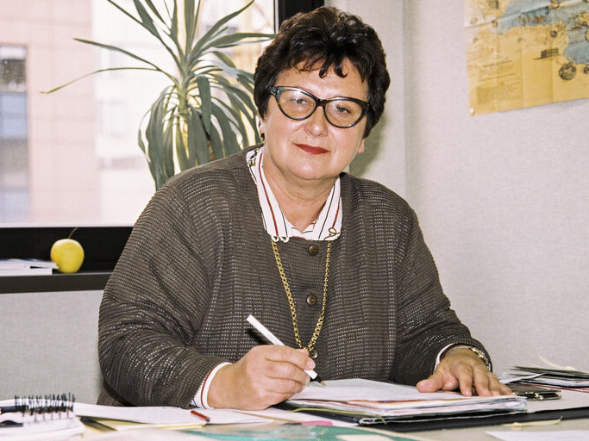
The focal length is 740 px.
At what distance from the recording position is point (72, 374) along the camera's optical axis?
2.23 m

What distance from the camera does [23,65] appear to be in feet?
7.32

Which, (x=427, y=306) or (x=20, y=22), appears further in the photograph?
(x=20, y=22)

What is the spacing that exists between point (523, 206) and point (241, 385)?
1.16 m

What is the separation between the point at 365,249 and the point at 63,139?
113cm

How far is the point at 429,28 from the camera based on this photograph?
238cm

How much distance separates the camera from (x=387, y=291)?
1620 mm

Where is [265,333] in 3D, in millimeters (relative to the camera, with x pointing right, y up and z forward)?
(-45, -174, 1136)

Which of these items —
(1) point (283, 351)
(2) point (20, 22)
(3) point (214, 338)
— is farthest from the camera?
(2) point (20, 22)

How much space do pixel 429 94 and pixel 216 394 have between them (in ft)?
5.06

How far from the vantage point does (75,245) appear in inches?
84.0

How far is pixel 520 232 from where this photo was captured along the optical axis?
198 centimetres

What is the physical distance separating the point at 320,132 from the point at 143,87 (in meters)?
1.05

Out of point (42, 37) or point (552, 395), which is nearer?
point (552, 395)

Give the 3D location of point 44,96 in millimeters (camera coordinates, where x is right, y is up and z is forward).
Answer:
(-764, 381, 2258)

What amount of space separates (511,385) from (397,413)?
0.45 m

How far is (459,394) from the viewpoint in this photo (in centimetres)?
126

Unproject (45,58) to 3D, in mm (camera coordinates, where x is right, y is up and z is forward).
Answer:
(-762, 497, 2260)

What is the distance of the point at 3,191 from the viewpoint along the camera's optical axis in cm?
221

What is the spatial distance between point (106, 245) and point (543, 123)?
1.34 m

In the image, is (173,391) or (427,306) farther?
(427,306)

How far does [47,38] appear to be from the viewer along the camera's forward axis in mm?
2258

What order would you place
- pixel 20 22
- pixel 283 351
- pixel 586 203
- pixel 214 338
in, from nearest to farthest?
pixel 283 351 → pixel 214 338 → pixel 586 203 → pixel 20 22
